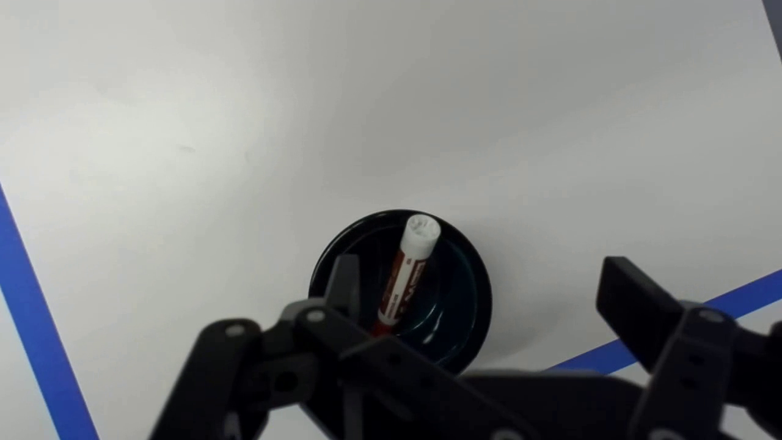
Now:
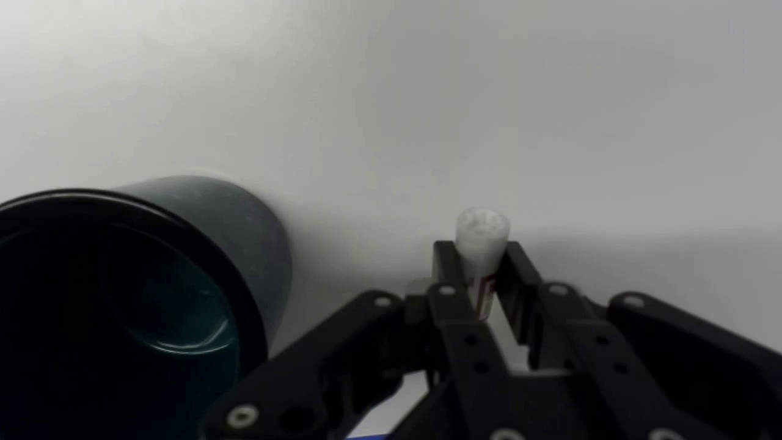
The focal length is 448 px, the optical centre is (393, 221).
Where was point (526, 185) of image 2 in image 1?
[596, 168]
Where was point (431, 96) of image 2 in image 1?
[522, 131]
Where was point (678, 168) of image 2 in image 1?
[685, 130]
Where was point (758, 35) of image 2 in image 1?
[700, 40]
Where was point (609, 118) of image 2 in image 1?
[632, 113]
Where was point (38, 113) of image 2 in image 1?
[298, 209]
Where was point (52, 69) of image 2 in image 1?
[302, 181]
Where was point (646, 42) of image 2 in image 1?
[637, 63]
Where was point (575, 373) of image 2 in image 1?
on the gripper
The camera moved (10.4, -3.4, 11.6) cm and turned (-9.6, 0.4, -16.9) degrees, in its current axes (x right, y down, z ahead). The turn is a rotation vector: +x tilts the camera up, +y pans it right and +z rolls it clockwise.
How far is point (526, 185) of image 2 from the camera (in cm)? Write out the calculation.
In image 1: (596, 168)
Lens distortion: small
Without the rotation = (596, 168) rotated by (9.6, -0.4, 16.9) degrees = (615, 154)
Disparity in x = 615 - 526 = 89 px
Pixels from centre = 615 - 393 = 222 px
Depth = (focal length · move right - pixels from centre · move ahead) / disparity = (448 · 10.4 - 222 · 11.6) / 89 = (4659.2 - 2575.2) / 89 = 2084 / 89 = 23.4 cm
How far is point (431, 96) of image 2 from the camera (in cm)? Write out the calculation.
In image 1: (522, 131)
Lens distortion: small
Without the rotation = (522, 131) rotated by (9.6, -0.4, 16.9) degrees = (557, 95)
Disparity in x = 557 - 431 = 126 px
Pixels from centre = 557 - 393 = 164 px
Depth = (focal length · move right - pixels from centre · move ahead) / disparity = (448 · 10.4 - 164 · 11.6) / 126 = (4659.2 - 1902.4) / 126 = 2756.8 / 126 = 21.9 cm
